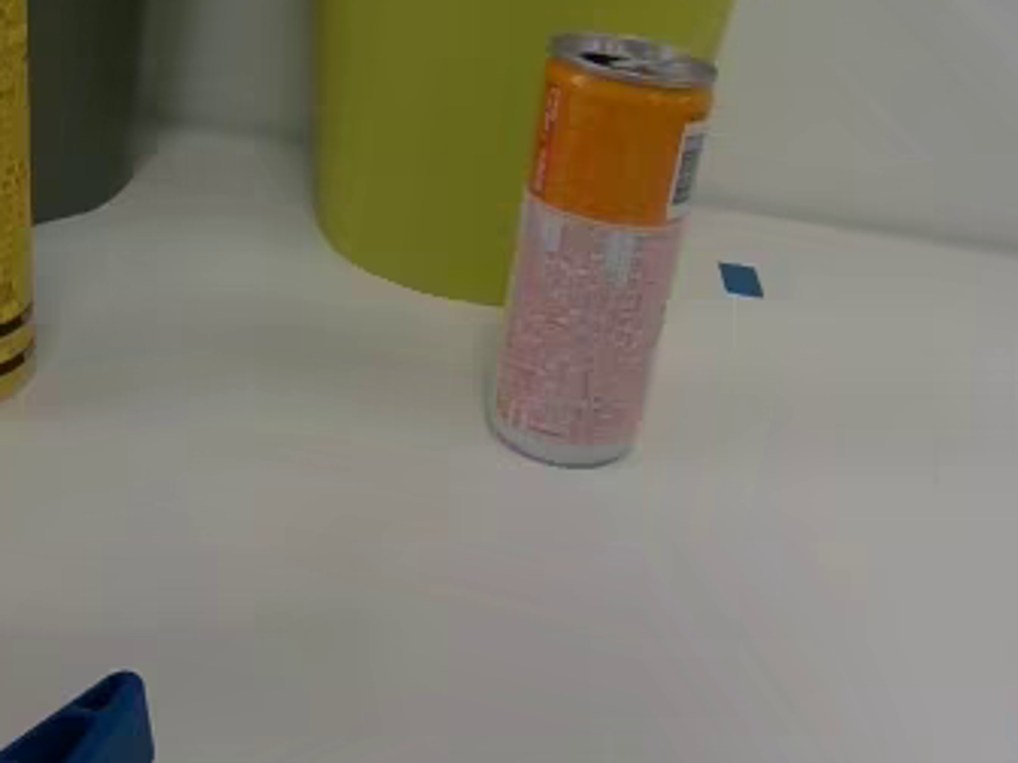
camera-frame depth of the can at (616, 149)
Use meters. About 0.344 meters from the camera.
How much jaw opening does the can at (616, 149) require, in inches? Maybe 1.9 inches.
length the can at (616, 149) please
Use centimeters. Around 13.8 centimeters long.
